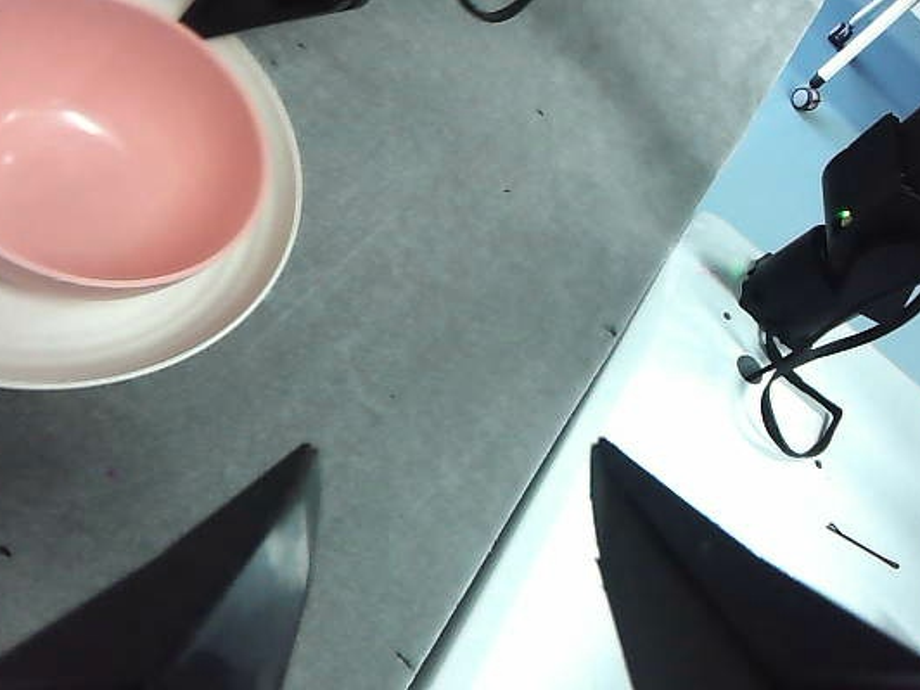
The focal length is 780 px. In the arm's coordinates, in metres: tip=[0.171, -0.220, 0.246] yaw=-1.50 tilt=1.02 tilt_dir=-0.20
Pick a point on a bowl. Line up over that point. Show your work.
Bowl: at (73, 139)
Spot straight below the gripper: (224, 677)
Offset right in the picture ≈ -0.102 m
Offset up in the picture ≈ 0.199 m
Picture right, in the arm's axes = (cos(yaw), sin(yaw)) = (cos(-1.50), sin(-1.50)) = (0.071, -0.997)
Picture up, in the arm's axes = (-sin(yaw), cos(yaw)) = (0.997, 0.071)
Move = offset right × picture right + offset up × picture up = -0.102 × (0.071, -0.997) + 0.199 × (0.997, 0.071) = (0.191, 0.116) m
New position = tip + move = (0.171, -0.220) + (0.191, 0.116) = (0.362, -0.104) m
Length of the move = √(0.191² + 0.116²) = 0.223 m
Lined up already (within 0.02 m)? 0.223 ≥ 0.02, so no
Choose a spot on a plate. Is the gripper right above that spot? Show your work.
Plate: at (101, 353)
Spot straight below the gripper: (224, 677)
Offset right in the picture ≈ -0.069 m
Offset up in the picture ≈ 0.102 m
Picture right, in the arm's axes = (cos(yaw), sin(yaw)) = (cos(-1.50), sin(-1.50)) = (0.071, -0.997)
Picture up, in the arm's axes = (-sin(yaw), cos(yaw)) = (0.997, 0.071)
Move = offset right × picture right + offset up × picture up = -0.069 × (0.071, -0.997) + 0.102 × (0.997, 0.071) = (0.097, 0.076) m
New position = tip + move = (0.171, -0.220) + (0.097, 0.076) = (0.268, -0.144) m
Length of the move = √(0.097² + 0.076²) = 0.123 m
Lined up (within 0.02 m)? 0.123 ≥ 0.02, so no
